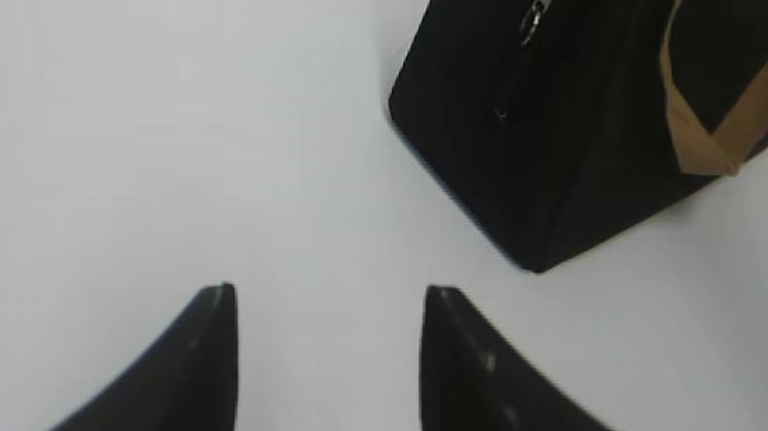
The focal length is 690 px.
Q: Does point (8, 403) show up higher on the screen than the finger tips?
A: No.
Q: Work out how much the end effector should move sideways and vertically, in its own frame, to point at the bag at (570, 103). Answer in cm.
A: Shift 12.3 cm to the right and 3.0 cm down.
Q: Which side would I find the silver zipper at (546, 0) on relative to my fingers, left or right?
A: I'm going with right.
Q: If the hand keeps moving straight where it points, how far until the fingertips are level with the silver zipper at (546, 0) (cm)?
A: About 24.9 cm.
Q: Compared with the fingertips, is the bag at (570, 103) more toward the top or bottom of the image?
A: The bag at (570, 103) is closer to the top edge than the fingertips.
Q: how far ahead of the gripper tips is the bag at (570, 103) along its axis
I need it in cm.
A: Estimated 23.3 cm.
